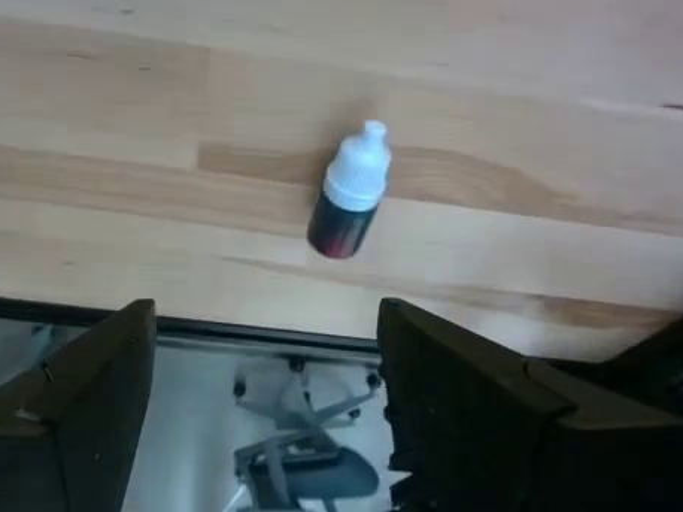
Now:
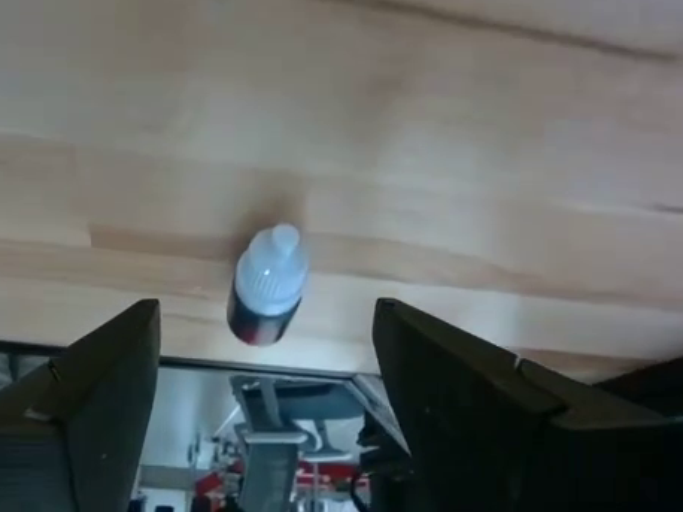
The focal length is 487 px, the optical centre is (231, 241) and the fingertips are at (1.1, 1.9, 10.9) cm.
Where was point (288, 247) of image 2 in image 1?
[377, 140]
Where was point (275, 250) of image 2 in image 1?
[364, 141]
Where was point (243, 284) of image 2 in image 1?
[336, 184]
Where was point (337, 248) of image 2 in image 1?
[402, 164]
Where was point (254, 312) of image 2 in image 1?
[343, 210]
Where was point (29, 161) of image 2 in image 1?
[170, 67]
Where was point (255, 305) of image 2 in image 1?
[345, 201]
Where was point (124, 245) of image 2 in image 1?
[224, 167]
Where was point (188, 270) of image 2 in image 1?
[275, 197]
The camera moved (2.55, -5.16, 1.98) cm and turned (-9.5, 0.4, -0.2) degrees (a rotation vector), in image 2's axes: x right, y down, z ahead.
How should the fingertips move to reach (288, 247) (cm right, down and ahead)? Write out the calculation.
In image 1: (377, 140)
Lens distortion: small
With the camera's turn undone = (377, 140) rotated by (9.5, -0.4, 0.2) degrees = (381, 53)
Parallax in y = 53 - 247 = -194 px
Pixels from centre = 53 - 241 = -188 px
Depth = (focal length × move down - pixels from centre × move ahead) / parallax = (487 × (-5.16) - (-188) × 1.98) / (-194) = (-2512.92 - (-372.24)) / (-194) = -2140.68 / (-194) = 11.0 cm
Right of the camera = (x - centre x) × depth / focal length = (288 - 231) × 11.0 / 487 = 1.3 cm
Down from the camera = (y - centre y) × depth / focal length = (247 - 241) × 11.0 / 487 = 0.1 cm
From the fingertips = (right, down, depth) - fingertips = (1.3, 0.1, 11.0) - (1.1, 1.9, 10.9) = (0.2, -1.8, 0.1) cm
Between the fingers? maybe
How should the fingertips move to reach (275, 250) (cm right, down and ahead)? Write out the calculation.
In image 1: (364, 141)
Lens distortion: small
With the camera's turn undone = (364, 141) rotated by (9.5, -0.4, 0.2) degrees = (367, 54)
Parallax in y = 54 - 250 = -196 px
Pixels from centre = 54 - 241 = -187 px
Depth = (focal length × move down - pixels from centre × move ahead) / parallax = (487 × (-5.16) - (-187) × 1.98) / (-196) = (-2512.92 - (-370.26)) / (-196) = -2142.66 / (-196) = 10.9 cm
Right of the camera = (x - centre x) × depth / focal length = (275 - 231) × 10.9 / 487 = 1.0 cm
Down from the camera = (y - centre y) × depth / focal length = (250 - 241) × 10.9 / 487 = 0.2 cm
From the fingertips = (right, down, depth) - fingertips = (1.0, 0.2, 10.9) - (1.1, 1.9, 10.9) = (-0.1, -1.7, 0.0) cm
Between the fingers? maybe
